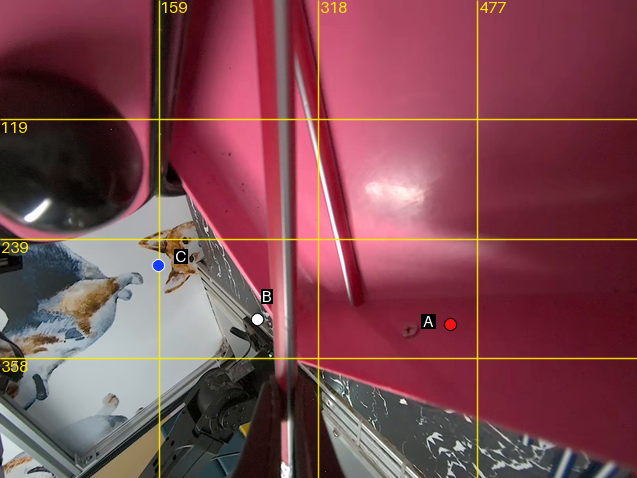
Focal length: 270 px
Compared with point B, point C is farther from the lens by 8.9 centimetres.
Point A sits 10.2 centimetres from the camera.
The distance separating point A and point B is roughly 42.2 centimetres.
